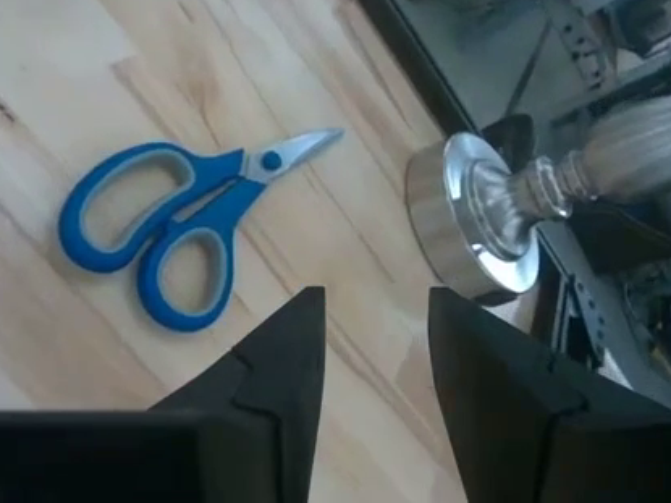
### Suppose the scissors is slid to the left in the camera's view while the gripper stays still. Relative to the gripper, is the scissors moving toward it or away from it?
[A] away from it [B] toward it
[A]

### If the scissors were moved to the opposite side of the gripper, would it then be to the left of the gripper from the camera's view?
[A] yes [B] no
[B]

